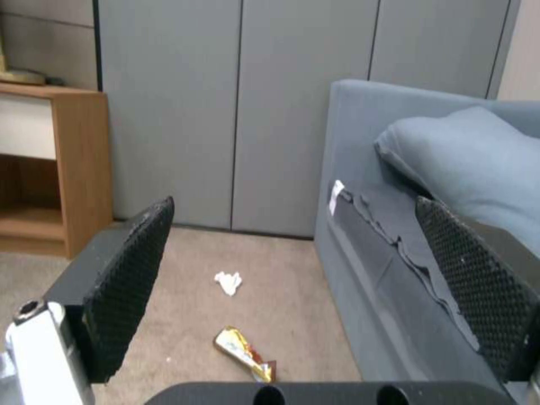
Q1. Report the depth value at the white tissue at <229, 281>. Measure in mm.
A1. 1002 millimeters

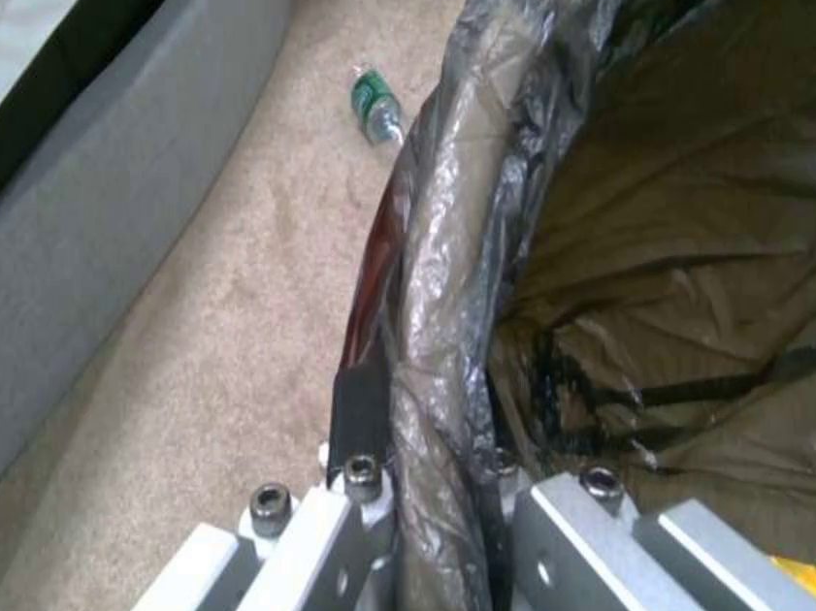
Q2. Report the depth value at the green-labelled bottle at <375, 104>. Measure in mm.
A2. 734 millimeters

